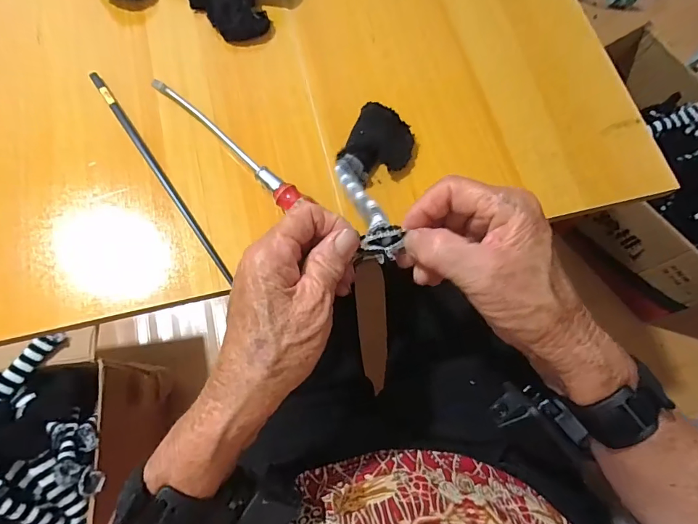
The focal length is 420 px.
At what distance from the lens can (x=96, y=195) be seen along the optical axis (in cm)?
34.3

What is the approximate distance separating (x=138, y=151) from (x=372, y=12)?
0.260 meters

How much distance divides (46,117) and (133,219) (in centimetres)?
12.6

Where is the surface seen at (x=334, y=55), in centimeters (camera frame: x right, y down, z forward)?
(-1.3, -19.5, 39.7)

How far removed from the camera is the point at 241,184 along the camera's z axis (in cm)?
34.8

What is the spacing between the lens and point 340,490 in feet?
0.922

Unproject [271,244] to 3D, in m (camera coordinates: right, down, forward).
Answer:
(-0.042, -0.010, 0.231)

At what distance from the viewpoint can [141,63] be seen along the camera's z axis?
385 mm

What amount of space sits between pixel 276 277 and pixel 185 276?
135mm

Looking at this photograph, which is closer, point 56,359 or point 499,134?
point 499,134

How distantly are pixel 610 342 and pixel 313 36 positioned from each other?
35.8 centimetres

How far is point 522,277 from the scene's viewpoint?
220 mm

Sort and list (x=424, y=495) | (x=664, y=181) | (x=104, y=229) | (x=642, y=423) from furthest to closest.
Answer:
(x=664, y=181)
(x=104, y=229)
(x=424, y=495)
(x=642, y=423)

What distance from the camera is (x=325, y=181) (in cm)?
35.1

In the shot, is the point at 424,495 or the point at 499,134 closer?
the point at 424,495

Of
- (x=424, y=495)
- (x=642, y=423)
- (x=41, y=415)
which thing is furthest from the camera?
(x=41, y=415)

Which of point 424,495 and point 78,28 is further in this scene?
point 78,28

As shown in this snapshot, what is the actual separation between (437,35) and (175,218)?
11.96 inches

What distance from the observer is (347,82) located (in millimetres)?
389

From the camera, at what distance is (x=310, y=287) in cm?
23.4

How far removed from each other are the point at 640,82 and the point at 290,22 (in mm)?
795

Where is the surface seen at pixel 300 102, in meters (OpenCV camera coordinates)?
(-0.043, -0.144, 0.379)

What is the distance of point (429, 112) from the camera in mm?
385
